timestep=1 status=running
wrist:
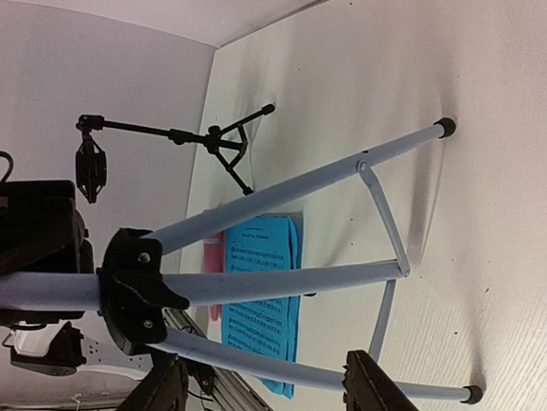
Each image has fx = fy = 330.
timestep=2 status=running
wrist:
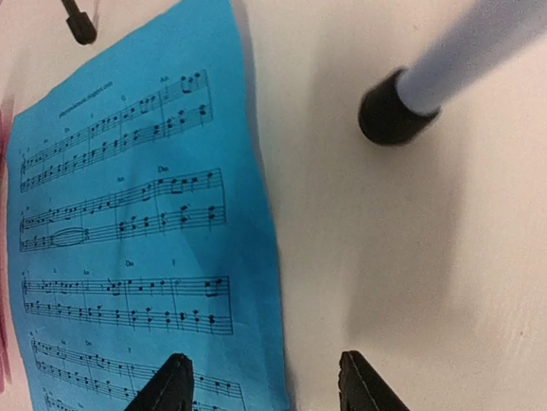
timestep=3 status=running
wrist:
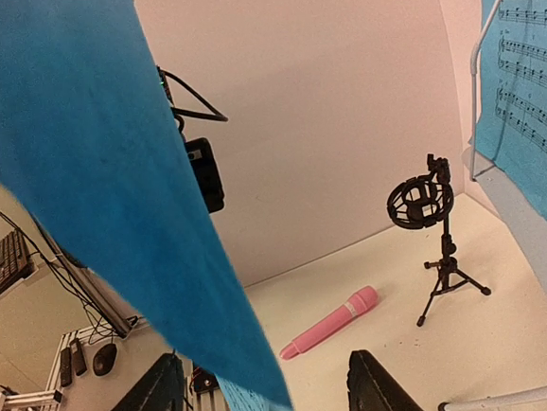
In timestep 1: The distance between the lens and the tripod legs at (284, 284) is 21 cm.
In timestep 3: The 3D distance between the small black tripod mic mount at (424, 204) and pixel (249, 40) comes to 44 cm.
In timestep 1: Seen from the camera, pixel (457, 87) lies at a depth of 29 cm.
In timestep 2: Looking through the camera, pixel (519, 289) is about 8 cm away.
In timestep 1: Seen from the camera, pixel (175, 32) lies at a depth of 73 cm.
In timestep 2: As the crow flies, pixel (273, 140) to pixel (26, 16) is 32 cm.
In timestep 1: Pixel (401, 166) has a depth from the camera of 35 cm.
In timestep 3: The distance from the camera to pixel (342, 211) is 80 cm.
